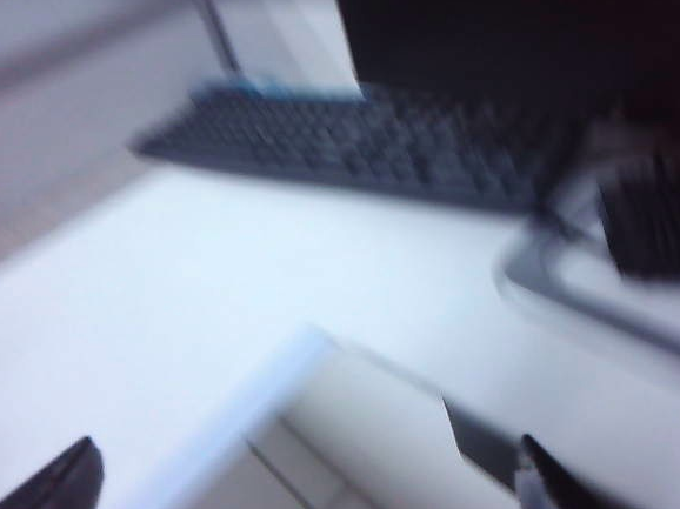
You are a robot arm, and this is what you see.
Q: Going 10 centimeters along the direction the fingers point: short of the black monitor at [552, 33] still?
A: yes
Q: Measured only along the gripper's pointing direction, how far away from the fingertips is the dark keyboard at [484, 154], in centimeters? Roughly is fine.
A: about 30 centimeters
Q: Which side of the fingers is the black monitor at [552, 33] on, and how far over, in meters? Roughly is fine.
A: 0.09 meters to the right
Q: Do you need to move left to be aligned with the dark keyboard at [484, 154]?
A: no
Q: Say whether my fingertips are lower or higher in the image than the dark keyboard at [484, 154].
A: lower
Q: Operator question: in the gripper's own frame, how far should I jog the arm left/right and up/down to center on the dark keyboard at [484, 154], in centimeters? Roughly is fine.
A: 9 centimeters to the right and 7 centimeters down
